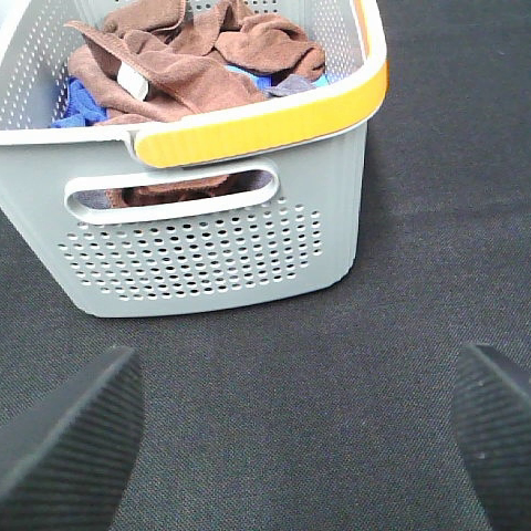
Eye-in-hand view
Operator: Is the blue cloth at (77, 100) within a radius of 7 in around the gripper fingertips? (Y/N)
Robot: N.
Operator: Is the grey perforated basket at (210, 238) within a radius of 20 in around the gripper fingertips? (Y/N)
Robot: Y.
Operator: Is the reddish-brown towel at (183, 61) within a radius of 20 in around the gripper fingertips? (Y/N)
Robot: Y.
